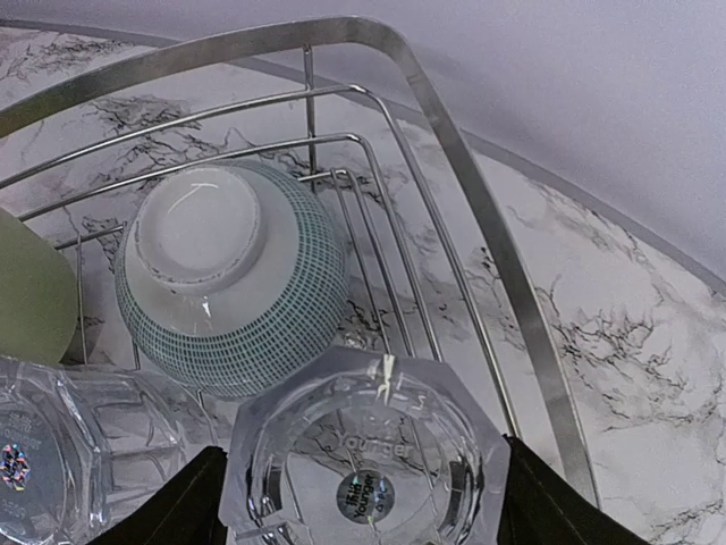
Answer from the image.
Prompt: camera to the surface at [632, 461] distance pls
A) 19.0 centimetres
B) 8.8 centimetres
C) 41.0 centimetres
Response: A) 19.0 centimetres

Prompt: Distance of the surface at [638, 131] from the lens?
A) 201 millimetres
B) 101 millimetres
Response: A) 201 millimetres

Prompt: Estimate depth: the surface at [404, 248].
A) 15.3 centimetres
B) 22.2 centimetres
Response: B) 22.2 centimetres

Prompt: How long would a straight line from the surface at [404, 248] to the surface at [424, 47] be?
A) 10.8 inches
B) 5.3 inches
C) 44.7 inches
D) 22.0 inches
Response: B) 5.3 inches

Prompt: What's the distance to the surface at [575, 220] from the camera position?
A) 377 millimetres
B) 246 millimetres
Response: B) 246 millimetres

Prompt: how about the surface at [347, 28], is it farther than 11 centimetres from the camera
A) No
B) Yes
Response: B) Yes

